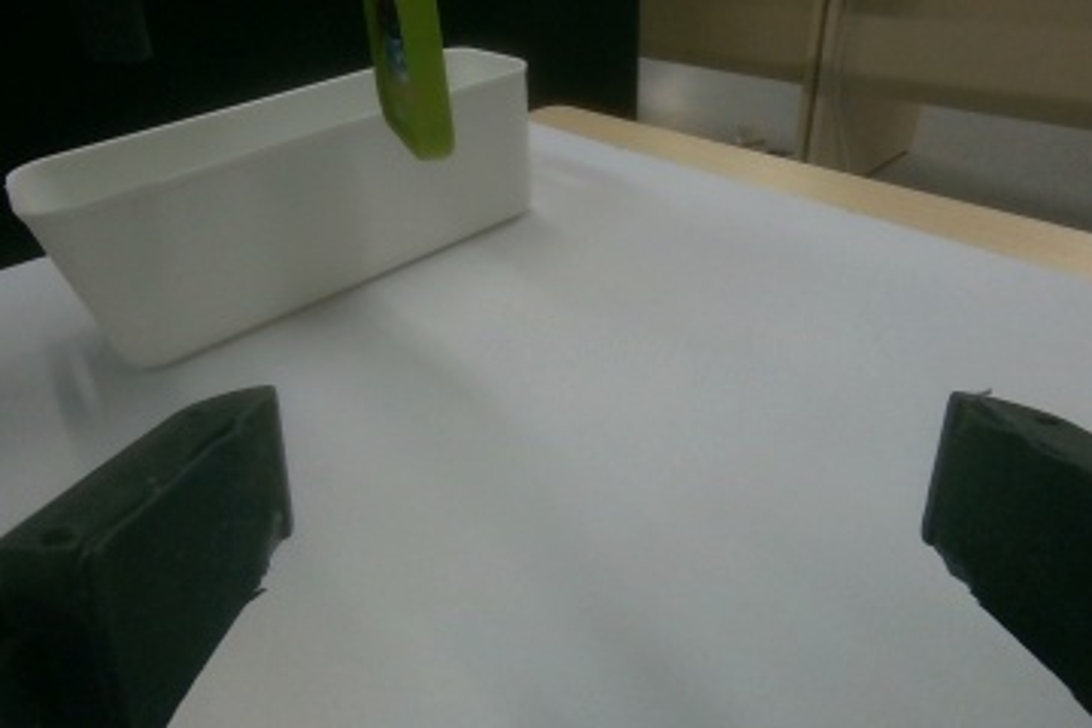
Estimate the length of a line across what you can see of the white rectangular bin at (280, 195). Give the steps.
Physical span: about 26.4 cm
Opposite edges: (71, 284), (526, 68)
Apparent span = sqrt((526 - 71)^2 + (284 - 68)^2) = 504 px
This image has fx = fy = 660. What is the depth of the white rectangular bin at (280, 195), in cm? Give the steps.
Depth = focal length * physical span / apparent span = 660 * 26.4 / 504 = 34.6 cm
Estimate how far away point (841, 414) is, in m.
0.269
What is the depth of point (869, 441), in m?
0.255
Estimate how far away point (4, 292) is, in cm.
42.7
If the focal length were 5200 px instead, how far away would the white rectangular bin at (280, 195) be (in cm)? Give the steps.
Depth = focal length * physical span / apparent span = 5200 * 26.4 / 504 = 272.4 cm
